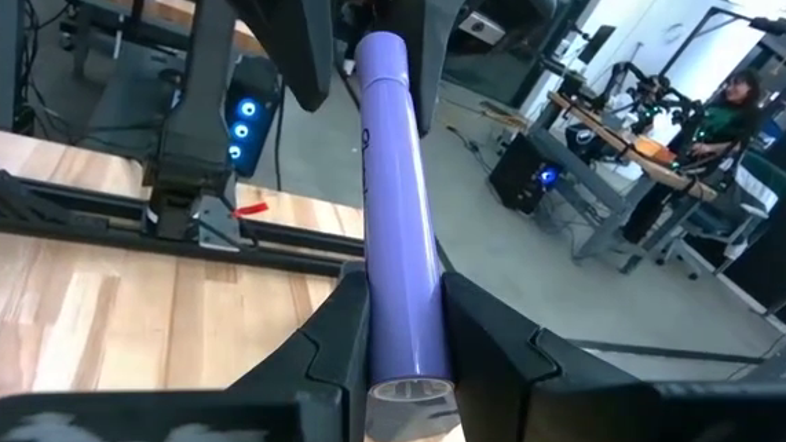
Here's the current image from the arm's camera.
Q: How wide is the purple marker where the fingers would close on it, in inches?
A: 0.6 inches
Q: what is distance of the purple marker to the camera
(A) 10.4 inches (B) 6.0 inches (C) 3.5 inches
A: C
